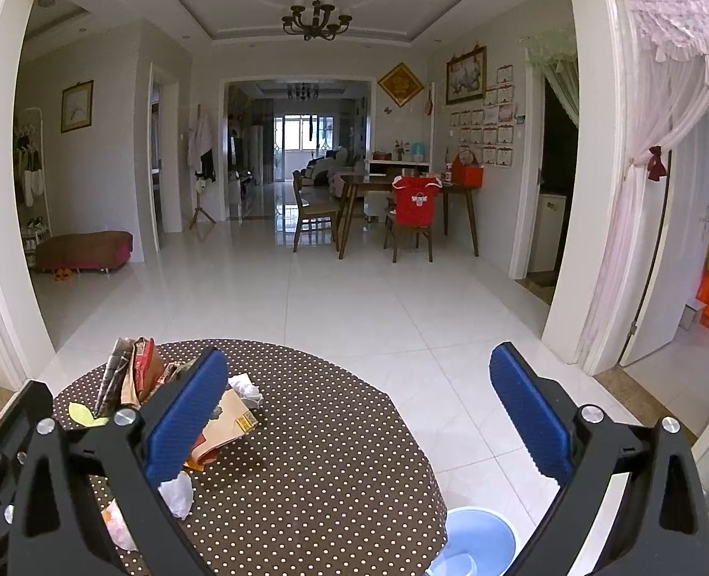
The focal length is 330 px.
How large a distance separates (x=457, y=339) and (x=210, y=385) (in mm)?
1853

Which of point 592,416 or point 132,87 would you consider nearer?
point 592,416

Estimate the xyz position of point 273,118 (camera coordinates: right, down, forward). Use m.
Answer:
(-1.237, -2.533, 4.351)

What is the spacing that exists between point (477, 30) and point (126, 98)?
11.683ft

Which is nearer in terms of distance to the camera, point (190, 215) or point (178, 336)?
point (178, 336)

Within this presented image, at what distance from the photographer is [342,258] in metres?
3.033

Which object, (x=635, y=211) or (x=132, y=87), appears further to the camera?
(x=132, y=87)

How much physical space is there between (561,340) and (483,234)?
5.533 feet

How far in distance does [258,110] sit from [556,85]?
4085mm

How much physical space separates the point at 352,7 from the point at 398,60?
50.36 inches

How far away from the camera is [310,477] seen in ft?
1.049

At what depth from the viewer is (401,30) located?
3.089 meters

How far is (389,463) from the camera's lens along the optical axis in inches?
13.61

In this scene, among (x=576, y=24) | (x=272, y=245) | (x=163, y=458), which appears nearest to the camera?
(x=163, y=458)

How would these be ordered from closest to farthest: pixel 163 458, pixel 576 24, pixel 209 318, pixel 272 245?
1. pixel 163 458
2. pixel 576 24
3. pixel 209 318
4. pixel 272 245

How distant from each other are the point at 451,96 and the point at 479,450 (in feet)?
11.980

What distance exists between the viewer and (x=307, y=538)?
24.6cm

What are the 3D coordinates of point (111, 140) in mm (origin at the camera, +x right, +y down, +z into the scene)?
(-2285, -1313, 2201)

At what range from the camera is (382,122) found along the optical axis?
13.148ft

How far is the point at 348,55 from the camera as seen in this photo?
354.4cm

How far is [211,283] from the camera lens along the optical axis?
2431 mm

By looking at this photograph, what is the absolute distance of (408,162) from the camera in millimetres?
4183

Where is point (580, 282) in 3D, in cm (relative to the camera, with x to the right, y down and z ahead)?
(118.2, -0.4, 142.6)
